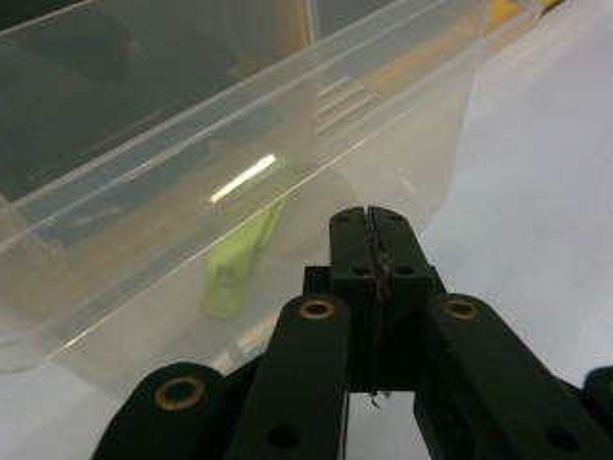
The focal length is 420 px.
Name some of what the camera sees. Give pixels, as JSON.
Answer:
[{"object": "lime-green clip", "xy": [240, 263]}]

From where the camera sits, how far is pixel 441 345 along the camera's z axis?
6.5 centimetres

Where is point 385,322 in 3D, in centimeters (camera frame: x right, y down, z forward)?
(1.5, 1.8, 7.9)

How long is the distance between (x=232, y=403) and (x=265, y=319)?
0.101 meters

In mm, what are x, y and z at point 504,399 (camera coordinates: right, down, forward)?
(26, 22, 52)

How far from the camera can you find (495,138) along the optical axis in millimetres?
201

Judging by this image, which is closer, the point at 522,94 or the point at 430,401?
the point at 430,401

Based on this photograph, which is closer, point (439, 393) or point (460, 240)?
point (439, 393)

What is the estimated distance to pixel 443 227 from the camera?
0.561 feet

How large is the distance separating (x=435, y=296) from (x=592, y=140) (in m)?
0.172

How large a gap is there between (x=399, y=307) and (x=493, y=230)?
108mm

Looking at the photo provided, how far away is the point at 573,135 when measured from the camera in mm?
196

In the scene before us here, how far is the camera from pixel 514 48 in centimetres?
25.0

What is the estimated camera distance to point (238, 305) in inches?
6.25

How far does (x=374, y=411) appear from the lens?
0.423ft

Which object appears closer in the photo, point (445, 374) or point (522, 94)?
point (445, 374)

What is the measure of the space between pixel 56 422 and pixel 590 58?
1.026 feet

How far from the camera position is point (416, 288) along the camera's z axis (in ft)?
0.252
